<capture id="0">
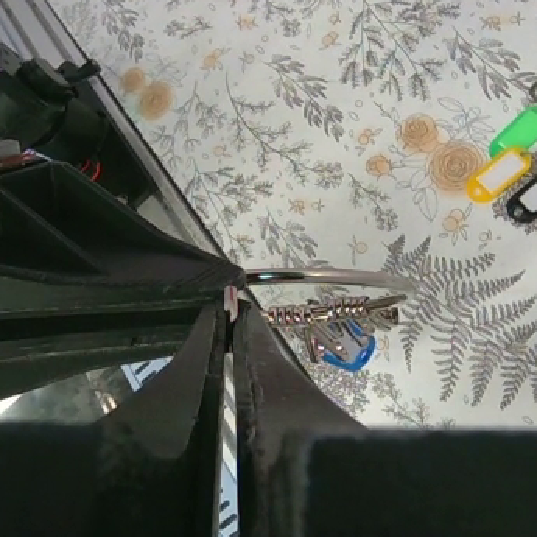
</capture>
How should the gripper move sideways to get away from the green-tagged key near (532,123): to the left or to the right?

left

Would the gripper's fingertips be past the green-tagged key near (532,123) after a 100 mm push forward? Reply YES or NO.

NO

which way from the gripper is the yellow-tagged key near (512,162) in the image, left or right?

right

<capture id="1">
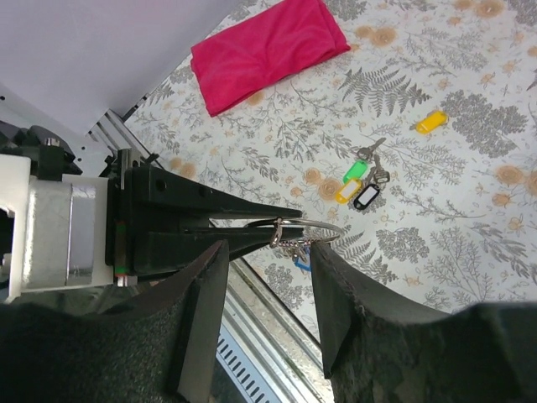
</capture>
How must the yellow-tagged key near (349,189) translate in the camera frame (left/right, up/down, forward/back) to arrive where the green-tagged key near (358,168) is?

17 mm right / 34 mm up / 8 mm forward

